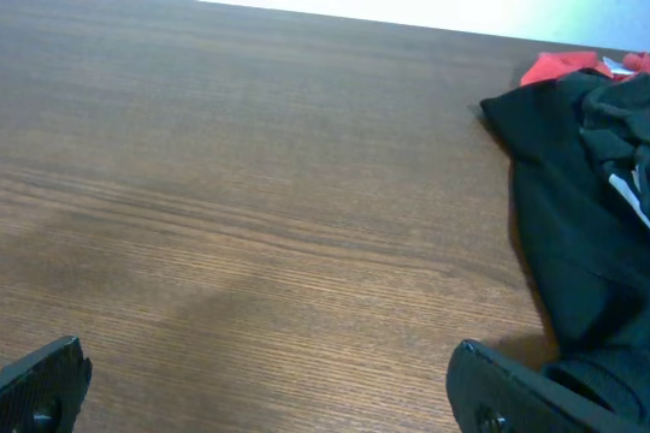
<question>If a hook dragged the grey garment seen at (620, 102) horizontally until it reached the nearer side edge of the picture, would it move left or right? Return JSON.</question>
<answer>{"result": "right"}</answer>
<question>Would the grey garment seen at (620, 102) be cut away before the middle if you cropped the photo bit by bit from its left side? Return JSON.</question>
<answer>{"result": "no"}</answer>
<question>Splitting the image down the middle, would the right piece hold more or less of the dark cloth seen at (588, 242) than the left piece? Return JSON.</question>
<answer>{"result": "more"}</answer>
